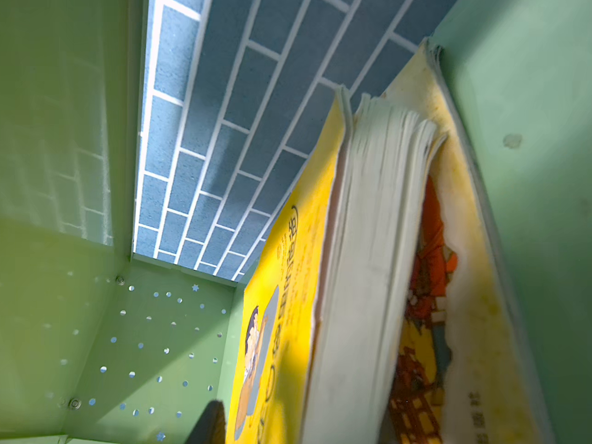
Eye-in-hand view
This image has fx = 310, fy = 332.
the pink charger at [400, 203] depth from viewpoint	No pink charger visible
depth reading for the yellow illustrated book at [444, 282]	109 millimetres
